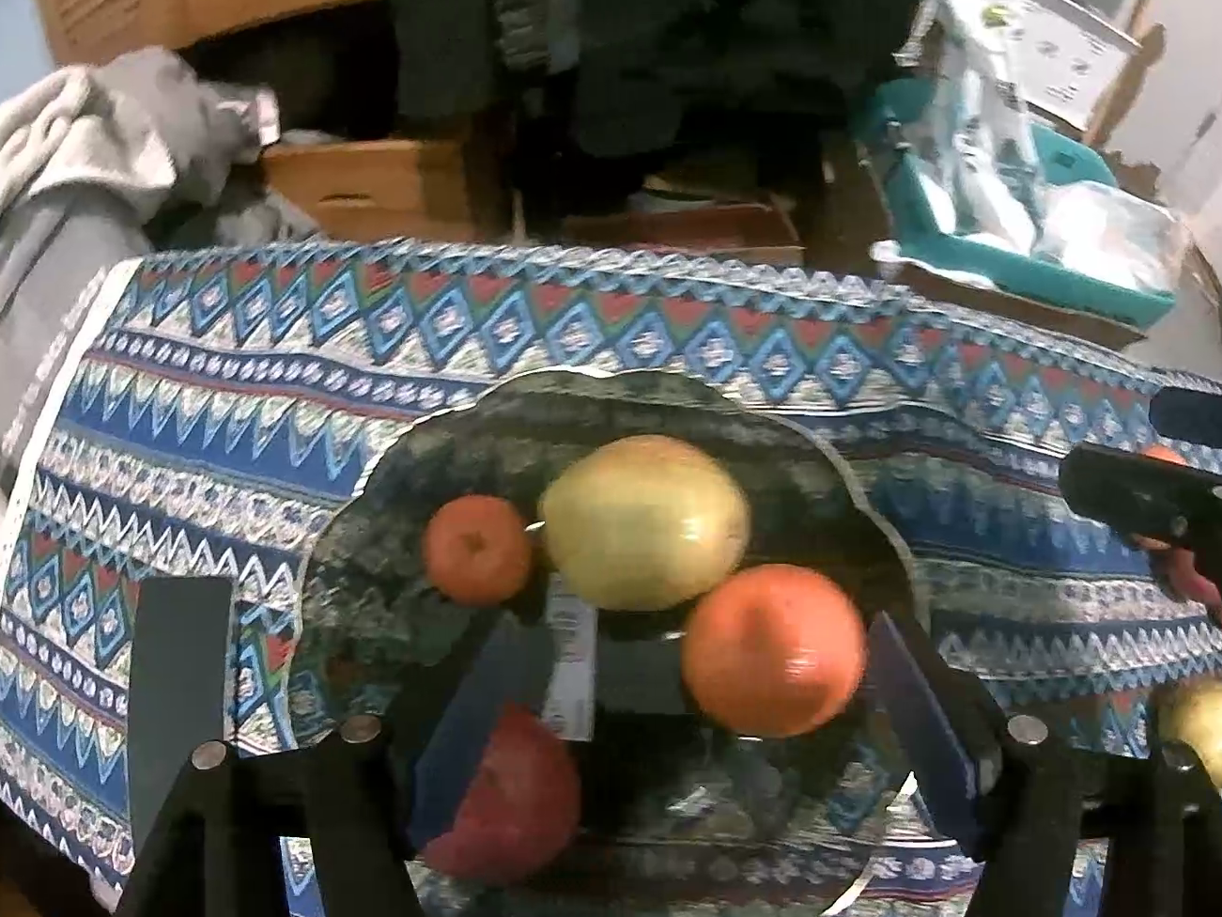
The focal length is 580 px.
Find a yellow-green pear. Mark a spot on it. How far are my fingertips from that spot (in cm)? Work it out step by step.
Where the fingertips would meet: pixel (690, 610), depth ≈ 13.1 cm
Yellow-green pear: pixel (643, 521), depth ≈ 20.2 cm
Ahead = object depth - fingertip depth = 20.2 - 13.1 = 7.1 cm
Right of the fingertips ≈ -1.7 cm
Down from the fingertips ≈ -1.3 cm
Distance = √(ahead² + right² + down²) = √(7.1² + (-1.7)² + (-1.3)²) = 7.4 cm
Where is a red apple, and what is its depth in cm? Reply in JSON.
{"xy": [507, 799], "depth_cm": 15.3}
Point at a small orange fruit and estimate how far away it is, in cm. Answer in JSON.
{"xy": [476, 549], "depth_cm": 20.9}
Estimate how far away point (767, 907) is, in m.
0.18
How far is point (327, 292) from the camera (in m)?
0.27
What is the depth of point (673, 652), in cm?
23.6
